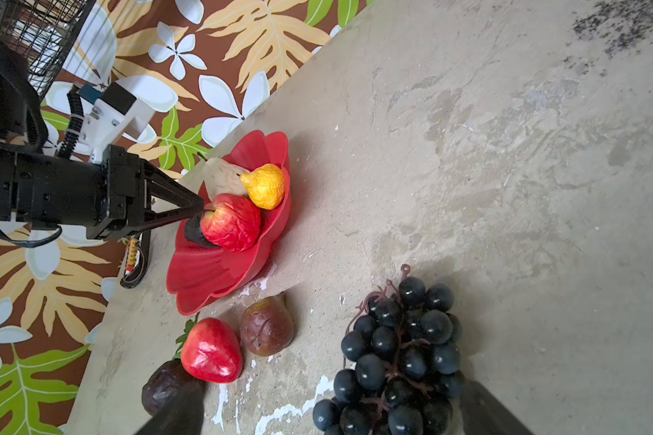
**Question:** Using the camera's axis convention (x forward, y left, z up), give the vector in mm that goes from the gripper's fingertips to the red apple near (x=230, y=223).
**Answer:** (273, 120, 58)

